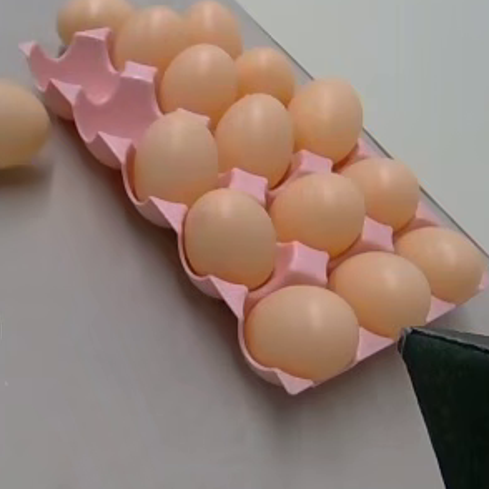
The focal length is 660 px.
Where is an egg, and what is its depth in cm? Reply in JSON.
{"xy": [303, 331], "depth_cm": 25.0}
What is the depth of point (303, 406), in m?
0.279
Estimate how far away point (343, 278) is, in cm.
28.1
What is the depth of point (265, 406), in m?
0.274
